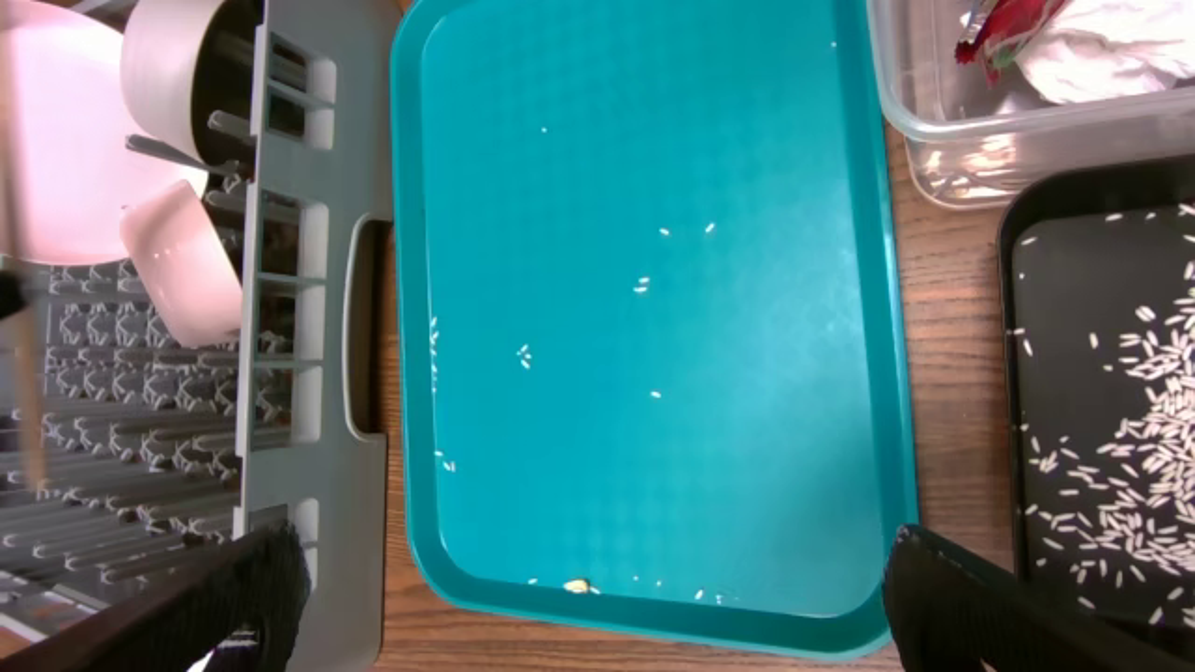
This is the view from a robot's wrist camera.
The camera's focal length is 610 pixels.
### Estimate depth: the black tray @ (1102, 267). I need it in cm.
25.0 centimetres

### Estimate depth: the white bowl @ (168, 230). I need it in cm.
38.2 centimetres

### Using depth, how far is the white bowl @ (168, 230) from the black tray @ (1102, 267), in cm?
50.1 centimetres

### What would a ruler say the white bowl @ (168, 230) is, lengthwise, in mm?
100 millimetres

